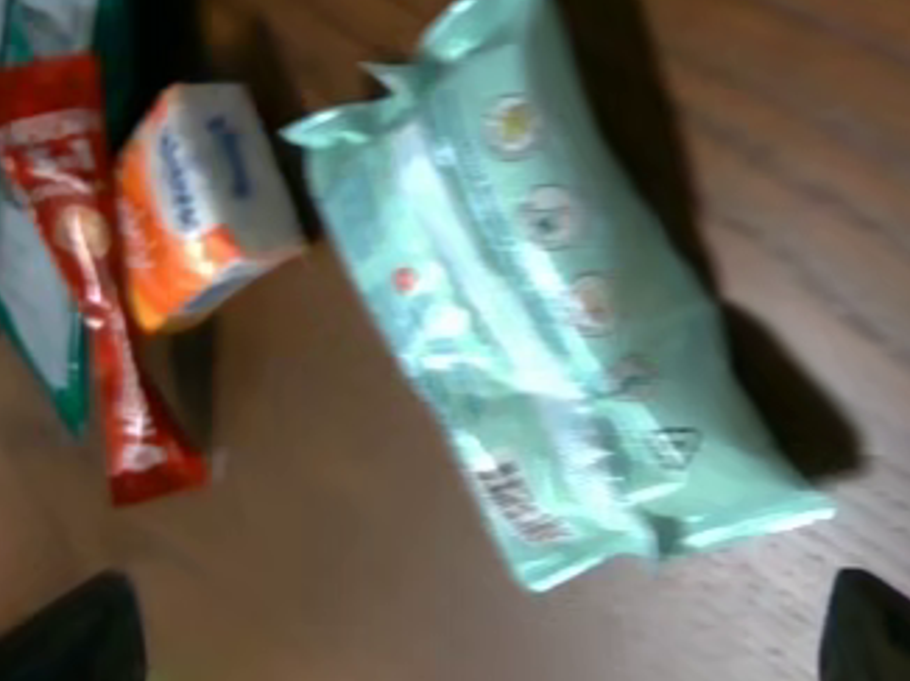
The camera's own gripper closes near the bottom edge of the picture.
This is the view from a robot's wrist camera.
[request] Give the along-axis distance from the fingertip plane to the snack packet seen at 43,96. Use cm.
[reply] 18 cm
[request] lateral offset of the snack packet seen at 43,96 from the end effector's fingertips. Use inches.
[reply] Left: 5 in
